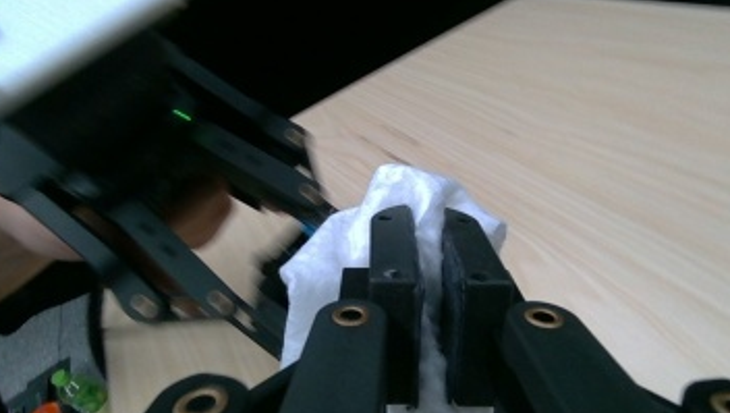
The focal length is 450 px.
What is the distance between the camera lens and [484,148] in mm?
362

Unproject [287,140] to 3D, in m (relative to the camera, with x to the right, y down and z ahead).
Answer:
(-0.028, -0.024, 0.166)

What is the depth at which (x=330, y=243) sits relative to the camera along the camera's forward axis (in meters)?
0.100

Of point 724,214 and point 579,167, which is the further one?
point 579,167

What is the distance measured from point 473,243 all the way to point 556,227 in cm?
21.7

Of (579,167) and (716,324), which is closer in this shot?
(716,324)

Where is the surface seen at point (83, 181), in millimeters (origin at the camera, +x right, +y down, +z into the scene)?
(-88, -8, 143)

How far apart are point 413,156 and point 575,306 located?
190 mm

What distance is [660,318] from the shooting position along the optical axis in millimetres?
215

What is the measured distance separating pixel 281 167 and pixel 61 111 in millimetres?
66

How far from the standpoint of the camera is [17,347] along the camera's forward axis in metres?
1.268

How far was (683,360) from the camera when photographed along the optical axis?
19.8 cm

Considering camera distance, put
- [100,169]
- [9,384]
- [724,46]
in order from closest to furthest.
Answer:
[100,169], [724,46], [9,384]

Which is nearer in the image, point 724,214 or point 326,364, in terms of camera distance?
point 326,364

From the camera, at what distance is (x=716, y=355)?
195mm

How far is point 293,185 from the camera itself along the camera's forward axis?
159mm

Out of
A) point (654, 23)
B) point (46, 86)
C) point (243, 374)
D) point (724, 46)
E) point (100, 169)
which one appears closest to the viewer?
point (46, 86)

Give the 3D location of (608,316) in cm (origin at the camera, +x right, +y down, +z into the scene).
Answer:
(12.3, 5.6, 22.4)

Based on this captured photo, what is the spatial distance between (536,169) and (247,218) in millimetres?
234

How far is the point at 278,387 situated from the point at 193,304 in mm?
89

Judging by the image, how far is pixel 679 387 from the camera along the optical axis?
191mm

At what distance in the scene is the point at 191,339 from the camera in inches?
11.77

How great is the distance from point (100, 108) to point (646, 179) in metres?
0.301
